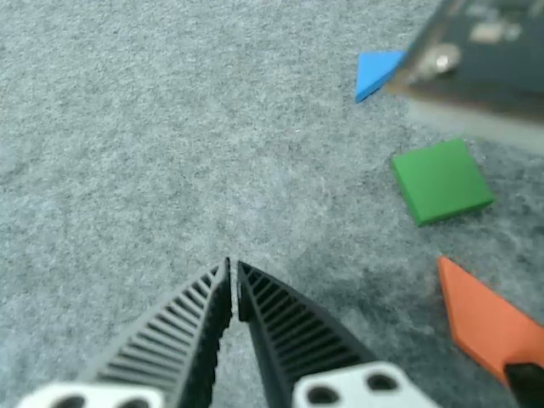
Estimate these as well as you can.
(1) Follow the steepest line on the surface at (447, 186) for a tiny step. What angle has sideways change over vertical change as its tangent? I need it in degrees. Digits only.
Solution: 84
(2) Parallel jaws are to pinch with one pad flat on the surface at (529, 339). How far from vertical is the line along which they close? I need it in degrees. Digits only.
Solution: 5
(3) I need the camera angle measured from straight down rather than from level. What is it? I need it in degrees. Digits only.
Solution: 31
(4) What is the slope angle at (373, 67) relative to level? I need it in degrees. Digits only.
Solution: 2
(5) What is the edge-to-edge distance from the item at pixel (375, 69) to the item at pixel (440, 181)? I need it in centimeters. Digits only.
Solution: 5.0
